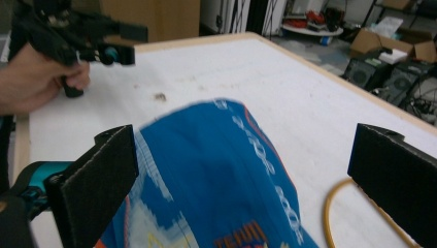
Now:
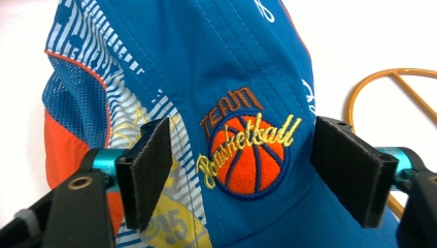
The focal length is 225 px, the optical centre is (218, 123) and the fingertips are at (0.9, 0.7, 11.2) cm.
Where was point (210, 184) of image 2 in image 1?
out of view
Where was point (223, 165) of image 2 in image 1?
out of view
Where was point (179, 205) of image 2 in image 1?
out of view
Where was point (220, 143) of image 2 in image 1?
out of view
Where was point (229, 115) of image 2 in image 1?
[242, 242]
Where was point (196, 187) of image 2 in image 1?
out of view
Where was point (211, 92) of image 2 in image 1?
[227, 221]
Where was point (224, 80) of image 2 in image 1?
[238, 213]
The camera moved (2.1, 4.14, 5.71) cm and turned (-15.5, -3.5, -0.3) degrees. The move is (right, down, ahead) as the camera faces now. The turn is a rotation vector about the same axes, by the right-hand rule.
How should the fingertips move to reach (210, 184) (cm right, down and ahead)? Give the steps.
Same point in image 1: out of view, so can't triangulate
Depth by eye ~ 12.0 cm
Right of the camera = (x - centre x) * depth / focal length = (210 - 218) * 12.0 / 225 = -0.4 cm
Down from the camera = (y - centre y) * depth / focal length = (184 - 123) * 12.0 / 225 = 3.3 cm
From the fingertips = (right, down, depth) - fingertips = (-0.4, 3.3, 12.0) - (0.9, 0.7, 11.2) = (-1.3, 2.6, 0.8) cm
Between the fingers? no
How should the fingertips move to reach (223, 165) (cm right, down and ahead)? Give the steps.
Same point in image 1: out of view, so can't triangulate
Depth by eye ~ 11.8 cm
Right of the camera = (x - centre x) * depth / focal length = (223 - 218) * 11.8 / 225 = 0.3 cm
Down from the camera = (y - centre y) * depth / focal length = (165 - 123) * 11.8 / 225 = 2.2 cm
From the fingertips = (right, down, depth) - fingertips = (0.3, 2.2, 11.8) - (0.9, 0.7, 11.2) = (-0.6, 1.5, 0.6) cm
Between the fingers? maybe
